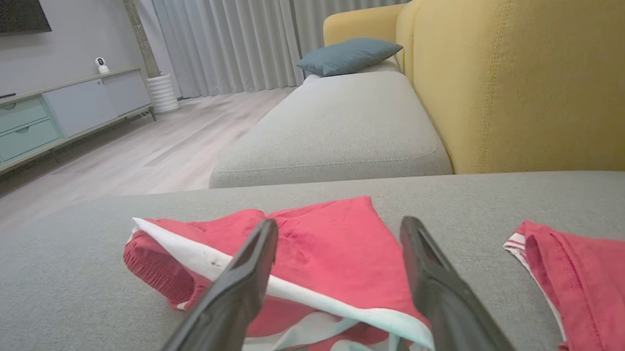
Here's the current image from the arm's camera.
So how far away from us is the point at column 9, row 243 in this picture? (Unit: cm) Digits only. 48.7
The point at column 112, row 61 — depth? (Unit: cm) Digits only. 316.2
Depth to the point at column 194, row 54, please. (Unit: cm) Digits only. 397.5
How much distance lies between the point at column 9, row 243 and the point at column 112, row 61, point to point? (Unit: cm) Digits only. 327.9
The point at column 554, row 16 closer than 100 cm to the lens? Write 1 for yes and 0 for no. 1
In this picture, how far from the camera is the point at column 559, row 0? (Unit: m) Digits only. 0.413
